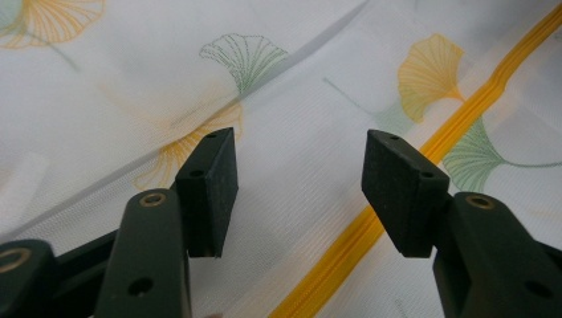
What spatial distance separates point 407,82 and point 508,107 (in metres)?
0.060

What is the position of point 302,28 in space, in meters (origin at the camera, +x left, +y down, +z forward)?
(-0.012, -0.070, 0.154)

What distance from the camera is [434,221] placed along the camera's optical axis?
76mm

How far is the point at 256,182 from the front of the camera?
119mm

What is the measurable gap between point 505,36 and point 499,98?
0.052 metres

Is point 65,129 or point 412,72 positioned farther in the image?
point 412,72

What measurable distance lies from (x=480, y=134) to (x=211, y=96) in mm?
137

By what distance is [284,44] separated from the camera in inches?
5.81

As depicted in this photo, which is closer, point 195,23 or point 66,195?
point 66,195

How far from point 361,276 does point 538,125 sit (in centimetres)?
13.7

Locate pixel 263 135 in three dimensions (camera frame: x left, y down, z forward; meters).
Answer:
(0.008, -0.010, 0.127)

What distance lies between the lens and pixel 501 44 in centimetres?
17.7

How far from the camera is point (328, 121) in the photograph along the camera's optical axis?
5.33 inches

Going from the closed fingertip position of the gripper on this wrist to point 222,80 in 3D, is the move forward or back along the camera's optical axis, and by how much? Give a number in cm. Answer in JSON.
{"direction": "forward", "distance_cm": 2.5}

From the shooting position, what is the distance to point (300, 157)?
0.414ft

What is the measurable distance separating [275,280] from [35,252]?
7.2 cm

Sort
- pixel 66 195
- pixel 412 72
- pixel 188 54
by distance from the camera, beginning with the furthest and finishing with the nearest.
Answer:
pixel 412 72, pixel 188 54, pixel 66 195

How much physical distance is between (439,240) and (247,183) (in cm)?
7.1

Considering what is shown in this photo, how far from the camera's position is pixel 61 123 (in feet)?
0.370

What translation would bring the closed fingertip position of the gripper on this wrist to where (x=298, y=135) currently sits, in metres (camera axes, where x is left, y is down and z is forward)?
(-0.003, -0.006, 0.022)

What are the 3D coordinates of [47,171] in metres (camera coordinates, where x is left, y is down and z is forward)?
(0.086, 0.005, 0.105)

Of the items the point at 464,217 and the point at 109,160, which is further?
the point at 109,160

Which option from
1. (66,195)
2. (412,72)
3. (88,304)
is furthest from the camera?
(412,72)

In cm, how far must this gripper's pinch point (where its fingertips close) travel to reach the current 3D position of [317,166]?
2.3

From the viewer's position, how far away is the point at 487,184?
0.451 feet

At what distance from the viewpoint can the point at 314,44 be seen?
15.1 centimetres

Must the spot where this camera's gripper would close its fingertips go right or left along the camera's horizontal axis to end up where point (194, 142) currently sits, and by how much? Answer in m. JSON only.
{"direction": "left", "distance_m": 0.041}
